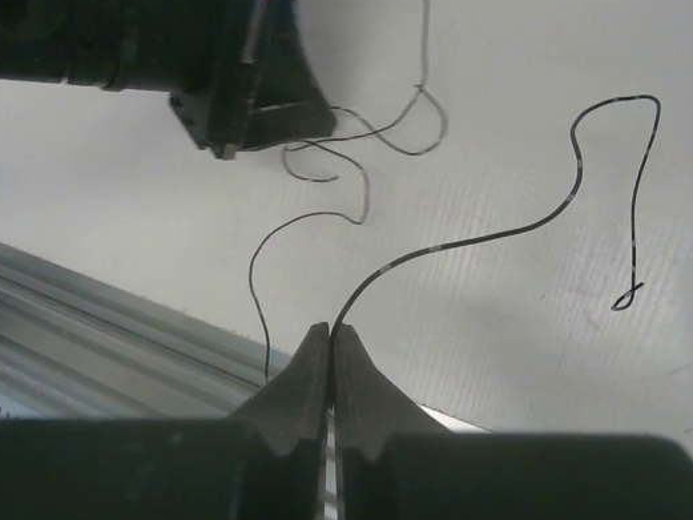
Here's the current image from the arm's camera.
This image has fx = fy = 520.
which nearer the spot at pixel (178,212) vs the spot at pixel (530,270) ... The spot at pixel (530,270).
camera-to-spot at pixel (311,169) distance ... 14in.
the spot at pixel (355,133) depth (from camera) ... 14in.
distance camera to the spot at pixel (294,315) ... 14in.
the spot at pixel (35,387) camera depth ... 17in.
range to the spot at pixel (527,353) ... 12in.
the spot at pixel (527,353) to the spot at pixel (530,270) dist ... 2in.
